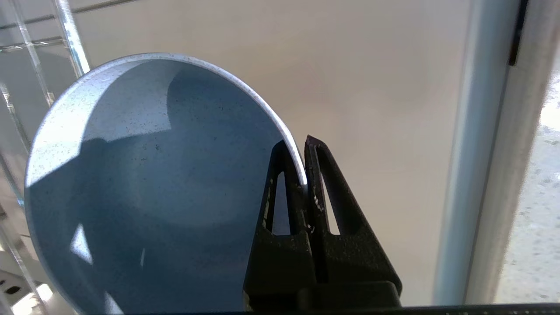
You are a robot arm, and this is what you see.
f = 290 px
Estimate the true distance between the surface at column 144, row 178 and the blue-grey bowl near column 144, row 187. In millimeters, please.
~6 mm.
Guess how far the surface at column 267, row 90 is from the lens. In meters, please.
~0.209 m.
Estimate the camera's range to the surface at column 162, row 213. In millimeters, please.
~169 mm.
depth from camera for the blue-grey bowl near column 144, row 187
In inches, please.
~6.5 in.
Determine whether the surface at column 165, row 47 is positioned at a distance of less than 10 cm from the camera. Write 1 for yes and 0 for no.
0
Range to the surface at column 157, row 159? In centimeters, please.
~16.4 cm.
